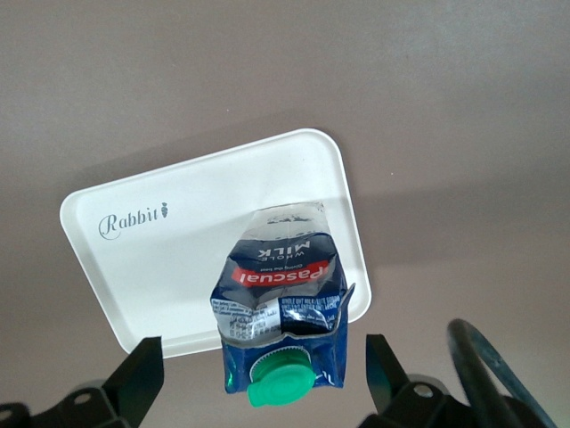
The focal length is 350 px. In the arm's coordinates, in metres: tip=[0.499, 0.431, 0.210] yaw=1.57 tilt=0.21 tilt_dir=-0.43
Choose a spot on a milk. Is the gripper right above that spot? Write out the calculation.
Milk: at (280, 300)
Where the gripper would land: (264, 341)
Error right in the picture ≈ 0.007 m
Error up in the picture ≈ 0.020 m
Picture right, in the arm's axes = (cos(yaw), sin(yaw)) = (cos(1.57), sin(1.57)) = (0.001, 1.000)
Picture up, in the arm's axes = (-sin(yaw), cos(yaw)) = (-1.000, 0.001)
Move = error right × picture right + error up × picture up = 0.007 × (0.001, 1.000) + 0.020 × (-1.000, 0.001) = (-0.020, 0.007) m
Goal = tip + move = (0.499, 0.431) + (-0.020, 0.007) = (0.479, 0.438) m
Distance to move = √((-0.020)² + 0.007²) = 0.021 m
Lined up (within 0.02 m)? 0.021 ≥ 0.02, so no
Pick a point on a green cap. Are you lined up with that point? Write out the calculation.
Green cap: at (278, 382)
Where the gripper would land: (264, 341)
Error right in the picture ≈ 0.006 m
Error up in the picture ≈ -0.019 m
Picture right, in the arm's axes = (cos(yaw), sin(yaw)) = (cos(1.57), sin(1.57)) = (0.001, 1.000)
Picture up, in the arm's axes = (-sin(yaw), cos(yaw)) = (-1.000, 0.001)
Move = error right × picture right + error up × picture up = 0.006 × (0.001, 1.000) + (-0.019) × (-1.000, 0.001) = (0.019, 0.006) m
Goal = tip + move = (0.499, 0.431) + (0.019, 0.006) = (0.518, 0.437) m
Distance to move = √(0.019² + 0.006²) = 0.01992 m
Lined up (within 0.02 m)? 0.01992 < 0.02, so yes
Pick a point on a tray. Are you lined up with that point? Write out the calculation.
Tray: at (178, 258)
Where the gripper would land: (264, 341)
Error right in the picture ≈ -0.126 m
Error up in the picture ≈ -0.052 m (as if seen from straight overhead; perspective puts the point's pixel above the landing spot)
Picture right, in the arm's axes = (cos(yaw), sin(yaw)) = (cos(1.57), sin(1.57)) = (0.001, 1.000)
Picture up, in the arm's axes = (-sin(yaw), cos(yaw)) = (-1.000, 0.001)
Move = error right × picture right + error up × picture up = -0.126 × (0.001, 1.000) + (-0.052) × (-1.000, 0.001) = (0.052, -0.126) m
Goal = tip + move = (0.499, 0.431) + (0.052, -0.126) = (0.551, 0.305) m
Distance to move = √(0.052² + (-0.126)²) = 0.136 m
Lined up (within 0.02 m)? 0.136 ≥ 0.02, so no
